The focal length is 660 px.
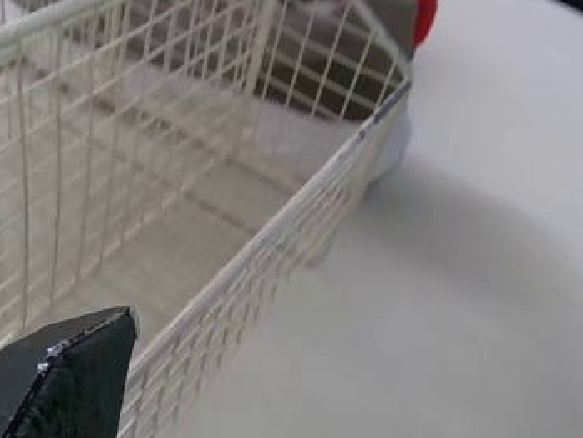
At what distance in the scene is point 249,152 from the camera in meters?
0.368

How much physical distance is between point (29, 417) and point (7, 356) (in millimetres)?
13

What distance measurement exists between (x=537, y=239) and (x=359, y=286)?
0.450 ft

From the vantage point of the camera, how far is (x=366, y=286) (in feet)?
1.084

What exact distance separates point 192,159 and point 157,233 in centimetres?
5.2

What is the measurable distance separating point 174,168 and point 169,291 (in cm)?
7.8

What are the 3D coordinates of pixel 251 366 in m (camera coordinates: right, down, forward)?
(-0.017, 0.063, 0.278)

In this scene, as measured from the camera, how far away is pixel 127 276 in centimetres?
29.6

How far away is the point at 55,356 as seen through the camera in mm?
74

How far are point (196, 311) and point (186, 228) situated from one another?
0.167 metres

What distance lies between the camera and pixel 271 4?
0.972 ft

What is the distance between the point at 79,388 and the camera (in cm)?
7.6

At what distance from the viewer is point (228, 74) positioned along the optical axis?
33.3 centimetres

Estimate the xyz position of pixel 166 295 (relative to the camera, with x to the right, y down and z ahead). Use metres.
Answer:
(-0.055, 0.034, 0.293)

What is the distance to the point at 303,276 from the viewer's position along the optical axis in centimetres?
32.4

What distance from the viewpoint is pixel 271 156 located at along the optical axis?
366 millimetres

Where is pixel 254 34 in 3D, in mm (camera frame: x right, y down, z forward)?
(-17, -85, 314)

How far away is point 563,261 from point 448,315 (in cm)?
10.6
